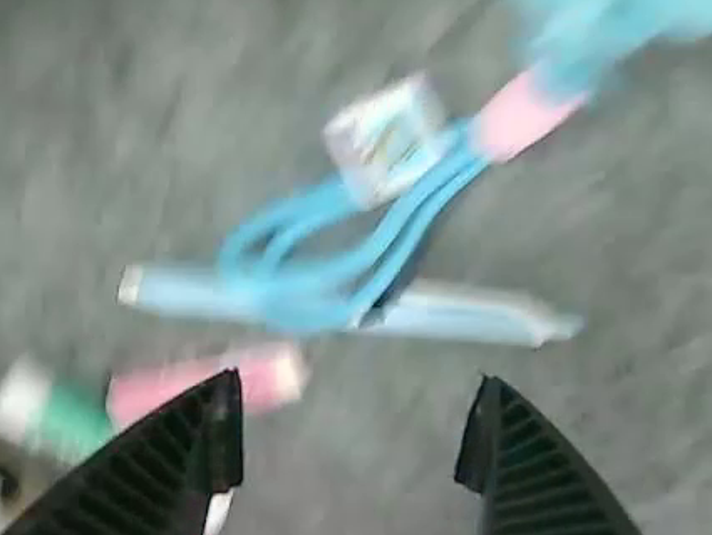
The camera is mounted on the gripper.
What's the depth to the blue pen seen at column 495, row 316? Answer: 24.3cm
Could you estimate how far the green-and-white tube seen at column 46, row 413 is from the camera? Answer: 23.1cm
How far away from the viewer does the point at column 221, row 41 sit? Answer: 21.0cm
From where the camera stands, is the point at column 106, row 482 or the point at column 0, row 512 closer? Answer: The point at column 106, row 482
